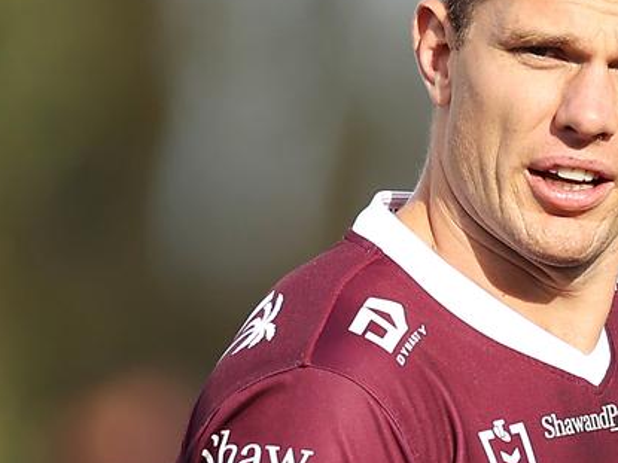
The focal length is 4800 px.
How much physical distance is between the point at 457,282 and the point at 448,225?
16 cm

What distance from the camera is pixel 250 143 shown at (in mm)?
53697

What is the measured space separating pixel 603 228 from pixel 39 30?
40.6 meters

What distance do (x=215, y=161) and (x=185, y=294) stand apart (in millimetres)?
2468

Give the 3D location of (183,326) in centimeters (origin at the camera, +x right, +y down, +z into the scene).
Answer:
(-132, 101, 5072)

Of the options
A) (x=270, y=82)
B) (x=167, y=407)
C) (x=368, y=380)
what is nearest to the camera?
(x=368, y=380)

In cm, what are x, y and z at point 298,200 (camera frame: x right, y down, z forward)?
(-12, -35, 5334)

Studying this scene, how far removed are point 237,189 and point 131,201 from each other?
8.61 feet

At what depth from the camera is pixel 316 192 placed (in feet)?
176

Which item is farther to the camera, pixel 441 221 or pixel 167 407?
pixel 167 407

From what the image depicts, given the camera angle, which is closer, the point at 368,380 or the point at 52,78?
the point at 368,380

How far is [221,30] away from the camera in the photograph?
5342cm

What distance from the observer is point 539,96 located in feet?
25.0

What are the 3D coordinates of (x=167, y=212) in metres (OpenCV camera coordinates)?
(-1.52, -0.21, 51.63)

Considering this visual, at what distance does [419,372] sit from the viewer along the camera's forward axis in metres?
7.39

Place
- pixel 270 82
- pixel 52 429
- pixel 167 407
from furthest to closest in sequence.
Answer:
pixel 270 82 → pixel 52 429 → pixel 167 407

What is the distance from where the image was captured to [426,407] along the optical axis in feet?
24.1

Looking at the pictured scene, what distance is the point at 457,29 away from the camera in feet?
25.7

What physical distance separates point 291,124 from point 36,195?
5.97 metres

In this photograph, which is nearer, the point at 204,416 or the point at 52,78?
the point at 204,416

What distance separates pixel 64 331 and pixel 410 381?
1660 inches

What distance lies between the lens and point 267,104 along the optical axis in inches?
2130

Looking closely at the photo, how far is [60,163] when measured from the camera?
160 feet
